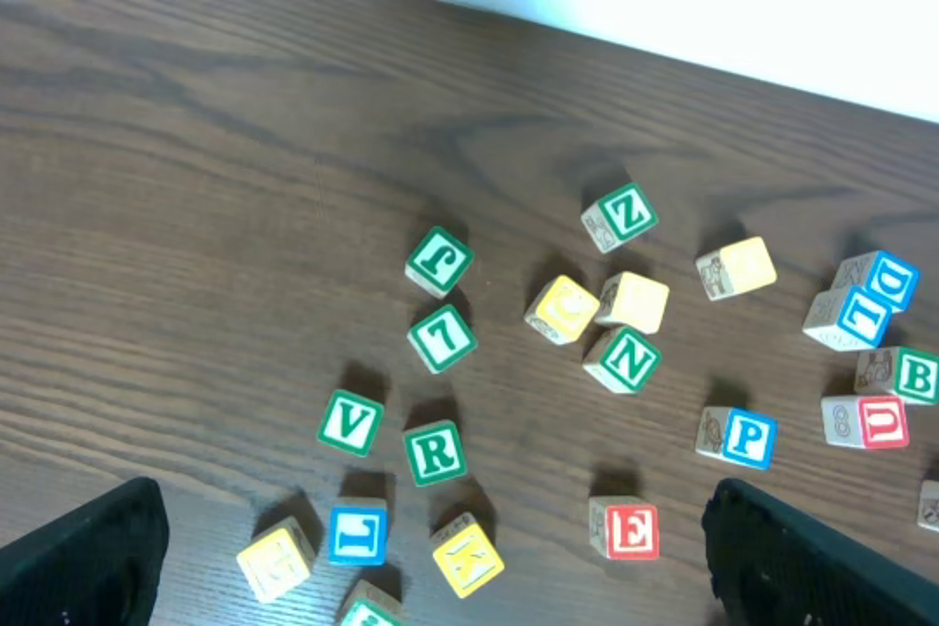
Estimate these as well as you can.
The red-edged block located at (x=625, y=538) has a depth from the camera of 320mm.
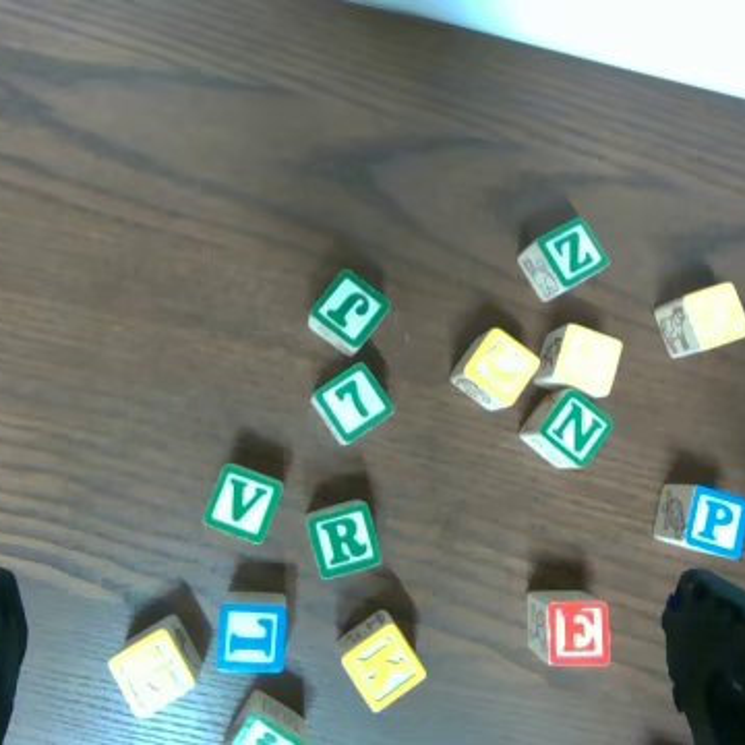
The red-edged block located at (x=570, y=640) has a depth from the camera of 320mm.
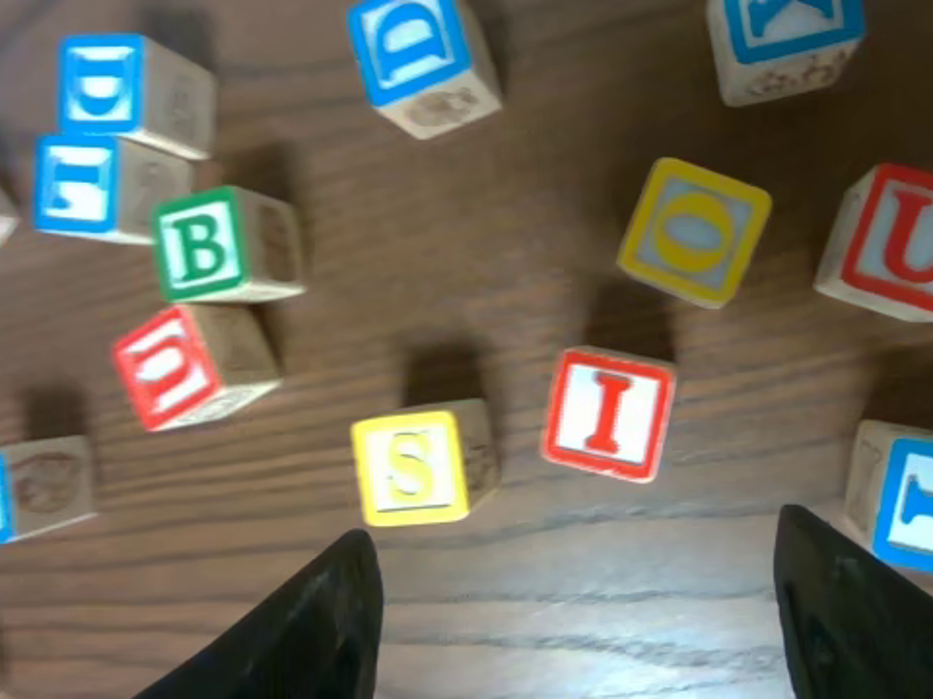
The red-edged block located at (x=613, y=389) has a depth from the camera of 161mm.
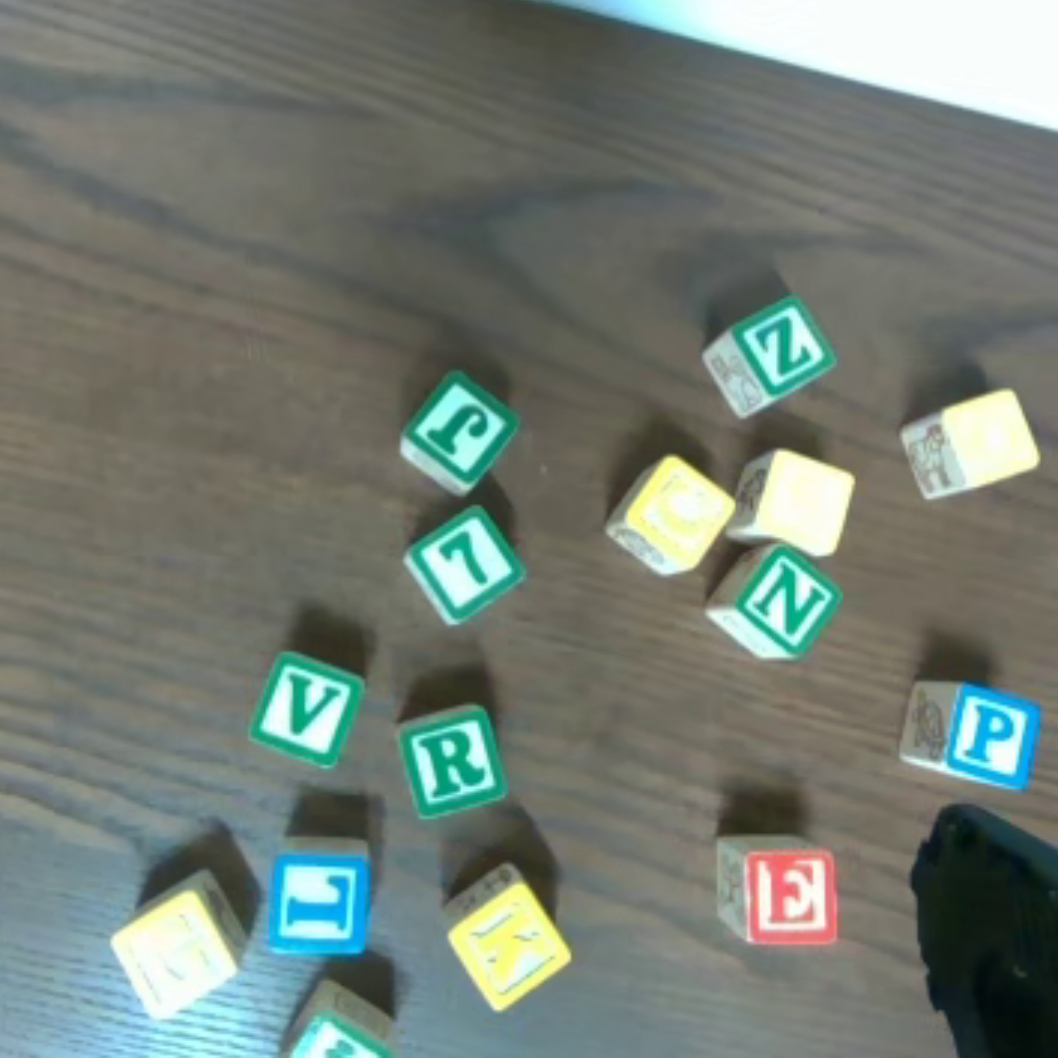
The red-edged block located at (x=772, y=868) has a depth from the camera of 321mm.
